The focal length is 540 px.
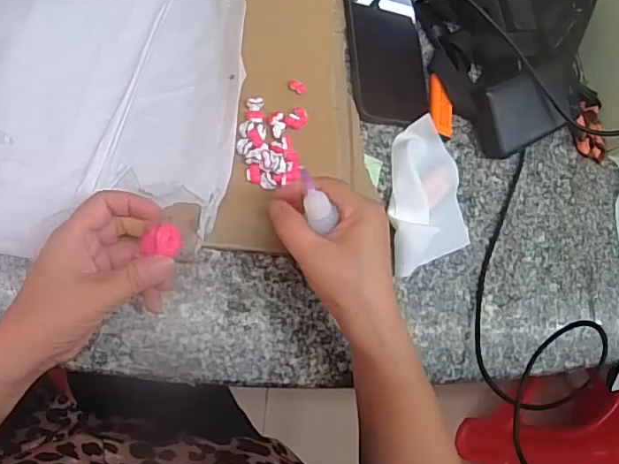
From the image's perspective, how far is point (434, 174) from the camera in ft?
1.57

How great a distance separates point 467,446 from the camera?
4.324 feet

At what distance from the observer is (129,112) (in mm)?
378

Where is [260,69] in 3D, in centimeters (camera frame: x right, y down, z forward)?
(-3.8, -13.3, 43.1)

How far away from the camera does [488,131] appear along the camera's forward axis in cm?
51.4

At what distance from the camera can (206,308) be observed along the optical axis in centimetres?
39.5

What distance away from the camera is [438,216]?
0.47 m

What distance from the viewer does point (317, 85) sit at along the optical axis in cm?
45.6

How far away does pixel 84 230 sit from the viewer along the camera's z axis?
1.044ft

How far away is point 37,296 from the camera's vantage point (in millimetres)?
296
